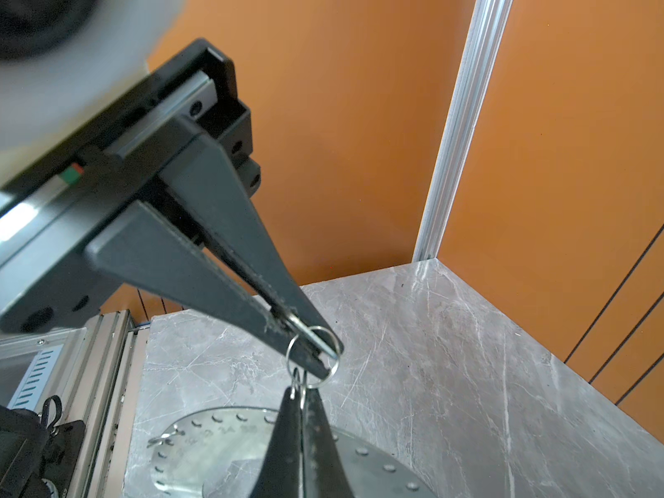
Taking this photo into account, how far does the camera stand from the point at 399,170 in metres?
0.639

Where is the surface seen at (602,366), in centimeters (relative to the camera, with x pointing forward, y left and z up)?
(49.9, -42.1, -17.2)

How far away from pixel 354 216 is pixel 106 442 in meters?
0.565

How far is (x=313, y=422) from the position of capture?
7.6cm

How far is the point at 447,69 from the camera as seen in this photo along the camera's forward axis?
0.569 metres

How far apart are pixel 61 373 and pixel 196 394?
232mm

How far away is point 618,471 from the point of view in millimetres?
414

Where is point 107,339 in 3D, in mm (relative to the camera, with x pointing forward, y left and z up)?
(477, 416, -156)

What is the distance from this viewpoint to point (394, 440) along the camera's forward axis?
1.326ft

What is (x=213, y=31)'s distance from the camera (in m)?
0.383

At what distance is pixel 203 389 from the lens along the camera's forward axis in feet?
1.391

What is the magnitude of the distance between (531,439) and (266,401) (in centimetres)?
37.7

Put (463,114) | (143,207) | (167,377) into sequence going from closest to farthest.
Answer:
(143,207) → (167,377) → (463,114)

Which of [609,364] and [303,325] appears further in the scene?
[609,364]

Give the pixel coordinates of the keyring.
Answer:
[337,359]

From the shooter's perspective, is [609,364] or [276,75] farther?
[609,364]

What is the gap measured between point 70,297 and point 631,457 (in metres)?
0.639

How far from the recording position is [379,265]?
0.763 meters
